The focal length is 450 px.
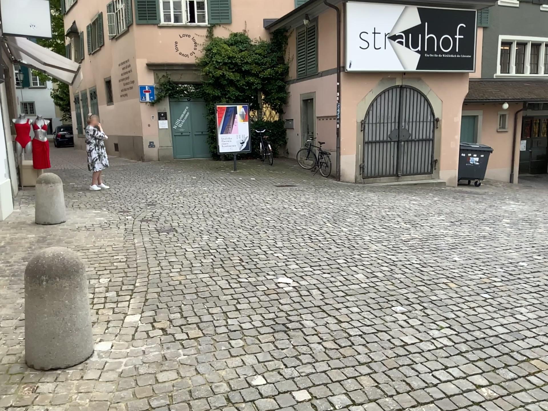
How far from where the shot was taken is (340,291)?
13.4 ft

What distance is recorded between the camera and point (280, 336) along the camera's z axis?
3170 millimetres

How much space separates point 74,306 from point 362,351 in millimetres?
1828

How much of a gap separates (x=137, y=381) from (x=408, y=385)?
1559 mm

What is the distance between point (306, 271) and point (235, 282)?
0.78 m

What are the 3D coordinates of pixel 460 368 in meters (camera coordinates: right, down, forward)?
(1.18, 1.01, 2.82)

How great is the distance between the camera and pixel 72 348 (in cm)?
271

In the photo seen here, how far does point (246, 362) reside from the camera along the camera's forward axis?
2.82 meters

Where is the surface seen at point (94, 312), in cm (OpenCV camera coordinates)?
(-133, 81, 346)

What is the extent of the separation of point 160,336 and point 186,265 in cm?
156

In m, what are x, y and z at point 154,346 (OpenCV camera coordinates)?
(-0.76, 0.92, 2.98)

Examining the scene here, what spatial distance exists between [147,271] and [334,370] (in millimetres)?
2332

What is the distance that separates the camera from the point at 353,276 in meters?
4.52

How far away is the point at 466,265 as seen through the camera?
4.95 m

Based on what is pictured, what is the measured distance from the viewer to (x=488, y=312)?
3693 mm

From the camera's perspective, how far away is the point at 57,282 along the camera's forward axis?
2650mm

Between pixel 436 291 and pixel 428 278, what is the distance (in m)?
0.36

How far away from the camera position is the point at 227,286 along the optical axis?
4.10m
